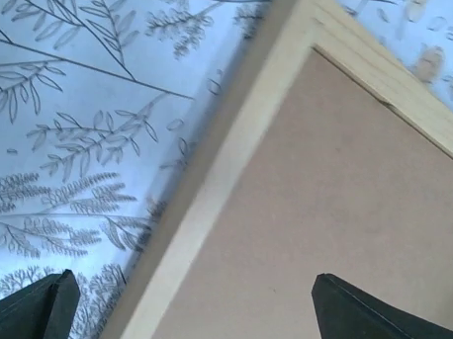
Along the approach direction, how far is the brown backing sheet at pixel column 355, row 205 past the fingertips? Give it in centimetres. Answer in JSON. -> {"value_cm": 7.3}
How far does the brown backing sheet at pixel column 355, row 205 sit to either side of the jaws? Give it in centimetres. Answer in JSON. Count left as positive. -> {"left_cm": -8.6}
